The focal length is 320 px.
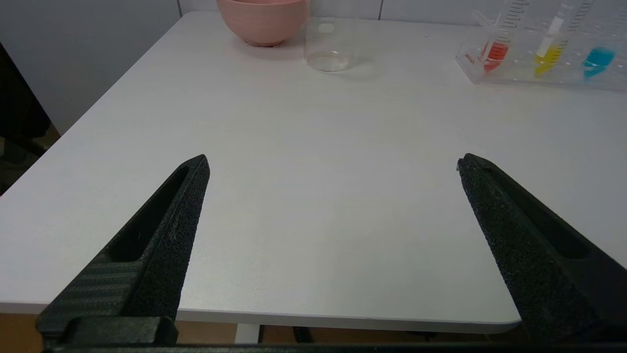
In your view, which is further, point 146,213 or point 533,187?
point 533,187

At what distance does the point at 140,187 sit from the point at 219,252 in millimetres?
107

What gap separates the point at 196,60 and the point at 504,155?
42.5 cm

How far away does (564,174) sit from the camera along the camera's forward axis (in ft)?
1.036

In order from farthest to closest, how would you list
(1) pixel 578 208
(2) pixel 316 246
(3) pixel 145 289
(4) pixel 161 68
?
(4) pixel 161 68, (1) pixel 578 208, (2) pixel 316 246, (3) pixel 145 289

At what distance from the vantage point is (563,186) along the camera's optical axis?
0.998 ft

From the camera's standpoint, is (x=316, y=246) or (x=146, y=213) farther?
(x=316, y=246)

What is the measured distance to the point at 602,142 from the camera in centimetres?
35.6

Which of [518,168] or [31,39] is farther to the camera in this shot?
[31,39]

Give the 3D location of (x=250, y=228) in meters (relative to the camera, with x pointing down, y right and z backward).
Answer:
(0.044, -0.049, -0.255)

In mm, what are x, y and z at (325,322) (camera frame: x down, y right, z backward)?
(98, 10, -208)

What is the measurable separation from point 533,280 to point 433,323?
148mm

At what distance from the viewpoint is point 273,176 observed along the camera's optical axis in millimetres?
300

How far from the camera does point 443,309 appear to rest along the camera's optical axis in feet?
0.696

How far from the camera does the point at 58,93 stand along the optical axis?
2.624ft

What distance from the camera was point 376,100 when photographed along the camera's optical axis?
1.324 ft

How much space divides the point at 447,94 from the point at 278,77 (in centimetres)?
23.0

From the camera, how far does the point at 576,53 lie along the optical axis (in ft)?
1.462

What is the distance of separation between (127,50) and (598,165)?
2.806 ft

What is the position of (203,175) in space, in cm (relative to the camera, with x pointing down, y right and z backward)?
(0.1, -3.8, -11.2)

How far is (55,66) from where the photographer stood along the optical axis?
74.4 centimetres

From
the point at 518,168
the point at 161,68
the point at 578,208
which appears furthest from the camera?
the point at 161,68

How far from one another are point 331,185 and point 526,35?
0.369 metres
